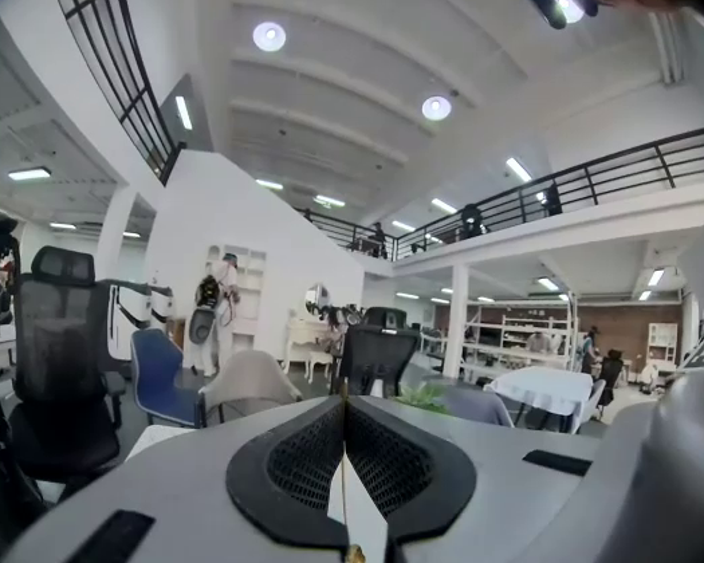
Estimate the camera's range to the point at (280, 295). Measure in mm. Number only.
3100
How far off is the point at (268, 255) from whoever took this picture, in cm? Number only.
310
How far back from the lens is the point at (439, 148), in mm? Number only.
4971
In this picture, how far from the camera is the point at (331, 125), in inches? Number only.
186
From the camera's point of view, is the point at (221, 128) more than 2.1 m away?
Yes.
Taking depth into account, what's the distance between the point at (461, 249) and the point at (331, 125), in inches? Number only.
178
